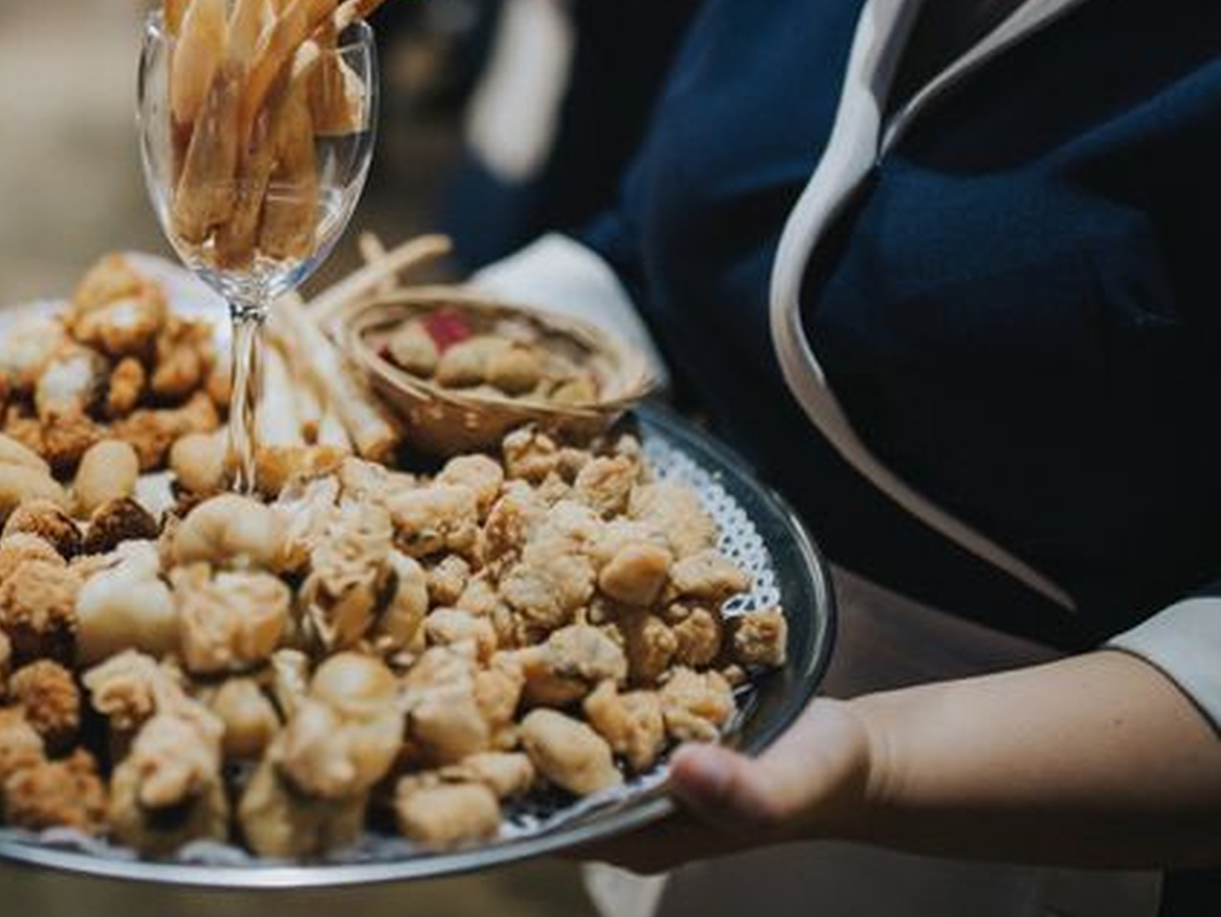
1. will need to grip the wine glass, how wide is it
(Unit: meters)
0.077
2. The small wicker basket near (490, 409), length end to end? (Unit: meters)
0.125
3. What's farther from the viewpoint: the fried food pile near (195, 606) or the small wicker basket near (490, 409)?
small wicker basket
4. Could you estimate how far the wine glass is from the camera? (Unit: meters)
0.949
